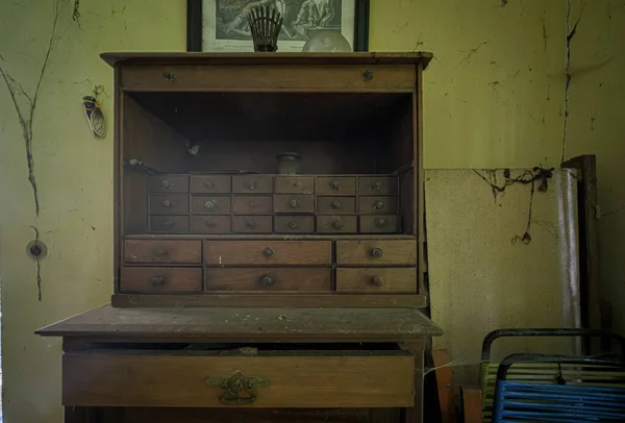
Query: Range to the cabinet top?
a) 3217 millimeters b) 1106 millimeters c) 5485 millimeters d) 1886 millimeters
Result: b) 1106 millimeters
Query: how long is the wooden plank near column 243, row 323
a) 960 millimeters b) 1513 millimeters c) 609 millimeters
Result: a) 960 millimeters
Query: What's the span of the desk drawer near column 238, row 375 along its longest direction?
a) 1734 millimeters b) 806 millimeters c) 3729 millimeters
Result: b) 806 millimeters
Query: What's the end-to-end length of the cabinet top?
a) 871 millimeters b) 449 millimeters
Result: a) 871 millimeters
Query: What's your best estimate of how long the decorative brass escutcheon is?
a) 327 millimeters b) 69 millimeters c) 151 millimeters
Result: c) 151 millimeters
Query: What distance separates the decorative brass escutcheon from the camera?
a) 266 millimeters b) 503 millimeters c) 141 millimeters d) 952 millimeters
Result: d) 952 millimeters
